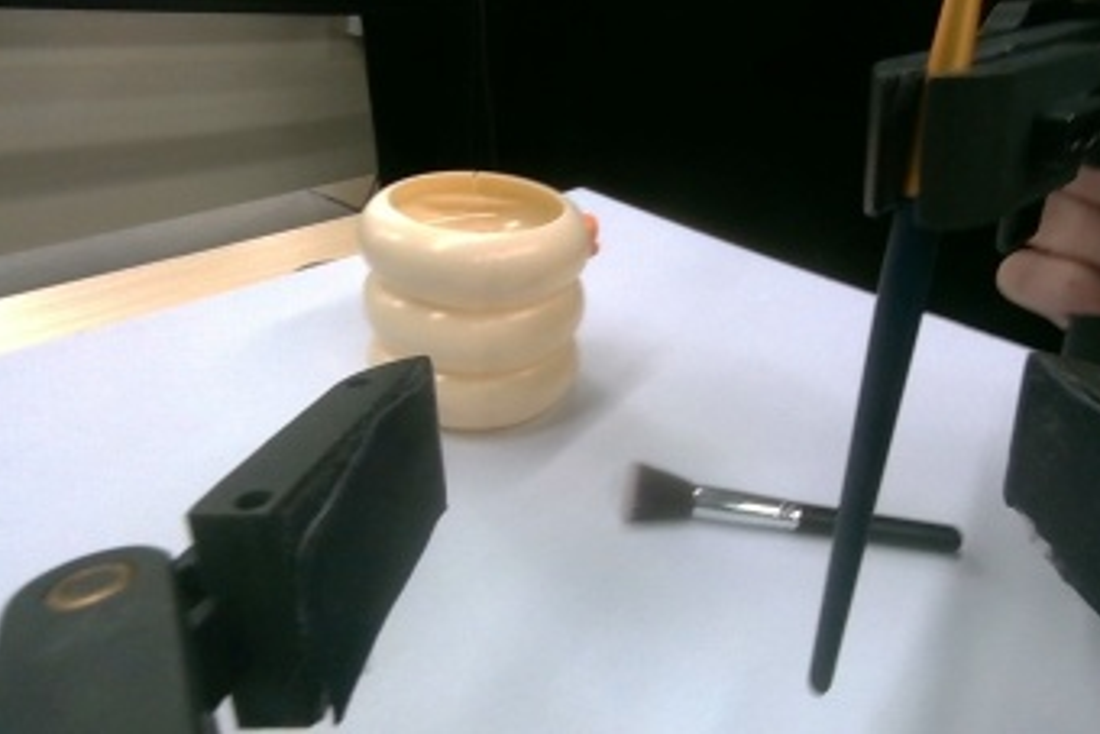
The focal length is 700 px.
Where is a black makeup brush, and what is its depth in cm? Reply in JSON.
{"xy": [668, 499], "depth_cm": 29.6}
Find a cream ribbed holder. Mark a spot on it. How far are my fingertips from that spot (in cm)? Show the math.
Where the fingertips would meet: pixel (717, 393), depth ≈ 11.4 cm
Cream ribbed holder: pixel (473, 237), depth ≈ 28.5 cm
Ahead = object depth - fingertip depth = 28.5 - 11.4 = 17.1 cm
Right of the fingertips ≈ -8.4 cm
Down from the fingertips ≈ -5.2 cm
Straight-line distance = sqrt(ahead^2 + right^2 + down^2) = sqrt(17.1^2 + (-8.4)^2 + (-5.2)^2) = 19.7 cm
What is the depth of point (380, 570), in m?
0.081
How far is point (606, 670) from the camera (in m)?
0.234
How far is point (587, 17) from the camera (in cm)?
119.7
